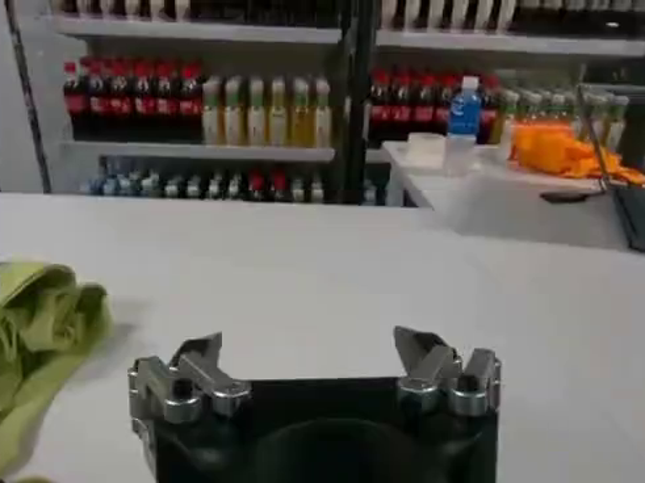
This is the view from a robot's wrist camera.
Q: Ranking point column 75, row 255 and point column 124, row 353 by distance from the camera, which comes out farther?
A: Point column 75, row 255 is farther.
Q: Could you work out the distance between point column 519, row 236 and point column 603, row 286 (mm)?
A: approx 155 millimeters
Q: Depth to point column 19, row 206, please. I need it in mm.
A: 677 millimeters.
